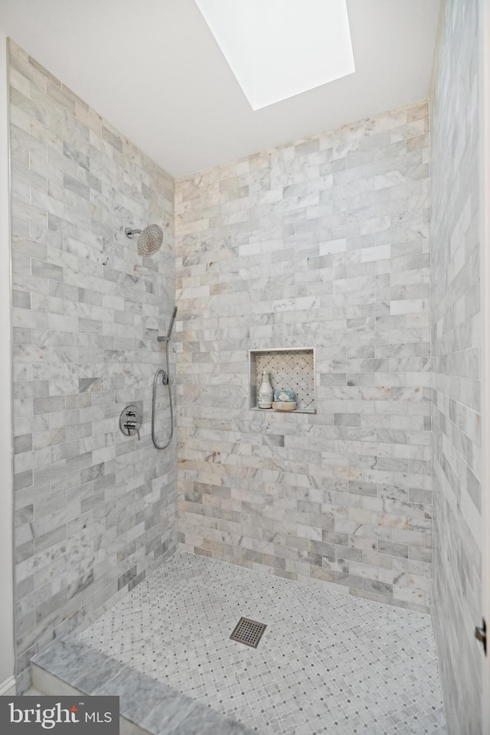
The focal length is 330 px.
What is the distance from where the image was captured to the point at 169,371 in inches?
95.2

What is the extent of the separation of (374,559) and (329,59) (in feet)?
8.75

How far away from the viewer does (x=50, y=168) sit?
1.62m

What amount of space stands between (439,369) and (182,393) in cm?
168

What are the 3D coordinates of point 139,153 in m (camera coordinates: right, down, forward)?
(-0.69, -1.41, 2.20)

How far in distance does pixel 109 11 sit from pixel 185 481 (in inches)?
101

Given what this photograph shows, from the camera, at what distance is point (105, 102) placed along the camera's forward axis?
1828 mm

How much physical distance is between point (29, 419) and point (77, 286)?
0.71 meters

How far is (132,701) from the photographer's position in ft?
4.31

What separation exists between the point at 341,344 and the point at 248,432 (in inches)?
33.4

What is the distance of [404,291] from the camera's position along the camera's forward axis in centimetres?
186

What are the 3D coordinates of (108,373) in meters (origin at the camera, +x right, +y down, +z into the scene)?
(-0.79, 0.03, 1.93)

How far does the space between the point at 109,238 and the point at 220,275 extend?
2.44 feet

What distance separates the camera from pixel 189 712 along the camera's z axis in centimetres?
129

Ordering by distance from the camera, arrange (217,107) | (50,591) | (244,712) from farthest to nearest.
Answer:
(217,107) → (50,591) → (244,712)

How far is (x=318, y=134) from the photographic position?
6.77 feet

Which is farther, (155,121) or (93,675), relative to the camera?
(155,121)

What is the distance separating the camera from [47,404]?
5.20 feet

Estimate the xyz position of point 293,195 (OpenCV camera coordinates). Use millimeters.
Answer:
(309, -1094, 2129)

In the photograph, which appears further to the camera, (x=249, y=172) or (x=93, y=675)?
(x=249, y=172)

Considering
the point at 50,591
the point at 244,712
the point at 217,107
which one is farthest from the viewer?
the point at 217,107

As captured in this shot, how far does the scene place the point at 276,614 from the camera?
1839 mm

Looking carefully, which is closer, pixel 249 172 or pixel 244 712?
pixel 244 712
